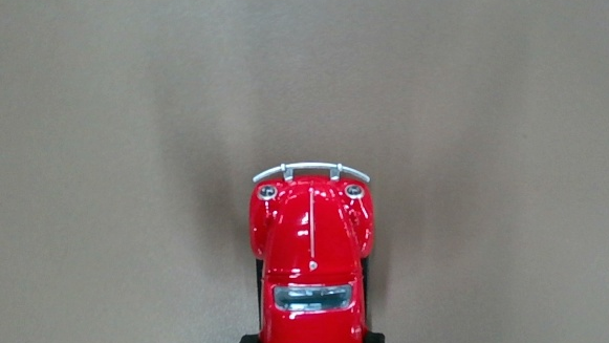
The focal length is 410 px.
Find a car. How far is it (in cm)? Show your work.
Position in the image: (310, 213)
Opposite edges: (259, 299), (365, 299)
Size in pixels = 365 - 259 = 106 px
Physical size: about 3.7 cm
Distance from the camera = focal length * physical size / size in pixels = 410 * 3.7 / 106 = 14.3 cm
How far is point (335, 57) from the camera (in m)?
0.155
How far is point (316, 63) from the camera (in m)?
0.155
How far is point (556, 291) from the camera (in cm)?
18.5
